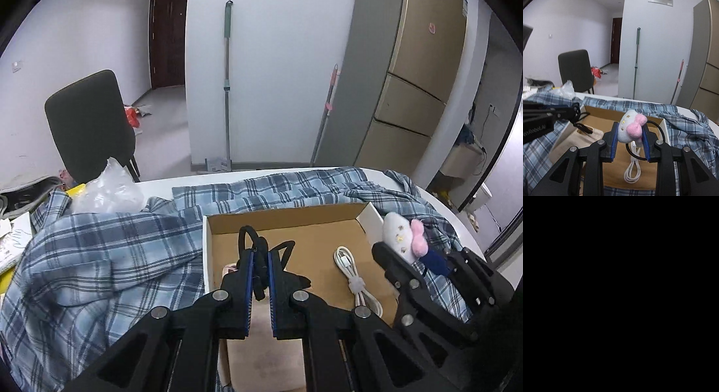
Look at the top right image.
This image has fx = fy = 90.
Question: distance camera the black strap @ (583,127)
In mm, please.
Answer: About 179mm from the camera.

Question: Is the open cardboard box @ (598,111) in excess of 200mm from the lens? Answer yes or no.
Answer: Yes.

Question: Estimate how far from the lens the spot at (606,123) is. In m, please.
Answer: The spot at (606,123) sits about 0.261m away.

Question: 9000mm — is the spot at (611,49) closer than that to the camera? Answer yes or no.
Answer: Yes.

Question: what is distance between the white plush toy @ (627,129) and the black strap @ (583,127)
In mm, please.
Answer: Best guess: 124mm.

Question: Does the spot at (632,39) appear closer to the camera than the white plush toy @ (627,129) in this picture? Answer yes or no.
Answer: No.

